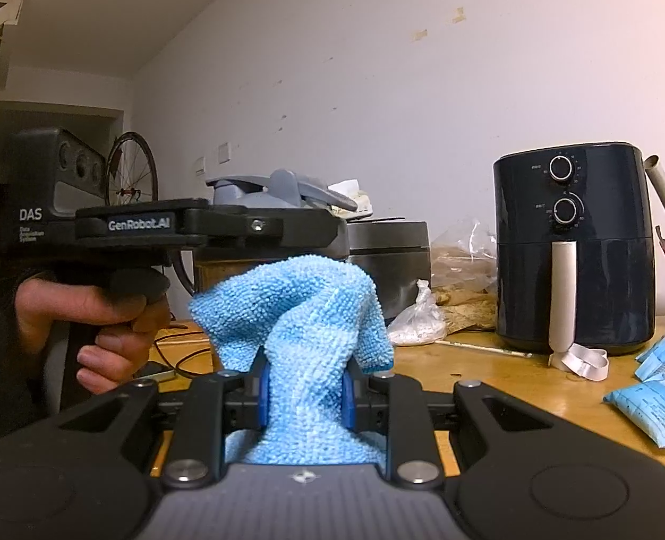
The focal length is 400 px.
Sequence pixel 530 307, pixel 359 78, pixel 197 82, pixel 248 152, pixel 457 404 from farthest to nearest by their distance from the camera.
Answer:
pixel 197 82
pixel 248 152
pixel 359 78
pixel 530 307
pixel 457 404

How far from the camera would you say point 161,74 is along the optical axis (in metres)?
2.163

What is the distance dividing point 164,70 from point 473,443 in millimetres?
2680

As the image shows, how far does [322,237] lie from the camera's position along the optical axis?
193mm

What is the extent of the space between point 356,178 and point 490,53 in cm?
57.6

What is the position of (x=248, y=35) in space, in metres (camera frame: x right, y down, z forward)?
(-0.369, -1.082, 1.561)

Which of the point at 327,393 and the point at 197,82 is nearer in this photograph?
the point at 327,393

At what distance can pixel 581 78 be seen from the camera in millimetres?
741

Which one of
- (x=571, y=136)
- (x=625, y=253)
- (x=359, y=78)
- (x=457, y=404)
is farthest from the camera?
(x=359, y=78)

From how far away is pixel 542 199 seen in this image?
0.472 m

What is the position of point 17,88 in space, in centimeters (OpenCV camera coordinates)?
(-211.1, -123.1, 181.4)

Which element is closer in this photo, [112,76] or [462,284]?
[462,284]

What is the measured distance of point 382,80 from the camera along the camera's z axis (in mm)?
1136

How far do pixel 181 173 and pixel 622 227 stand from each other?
204.6cm

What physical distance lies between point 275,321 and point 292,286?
0.50 inches

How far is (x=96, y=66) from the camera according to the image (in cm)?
214.7

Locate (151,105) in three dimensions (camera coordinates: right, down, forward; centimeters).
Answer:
(-119.8, -110.0, 227.4)

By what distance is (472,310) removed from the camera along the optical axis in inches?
29.72

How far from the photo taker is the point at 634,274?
0.410 metres

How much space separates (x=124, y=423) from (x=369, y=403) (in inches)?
2.21

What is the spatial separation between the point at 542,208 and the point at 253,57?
1.503 metres

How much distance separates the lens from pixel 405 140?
3.640 feet

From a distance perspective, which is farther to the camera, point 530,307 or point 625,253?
point 530,307
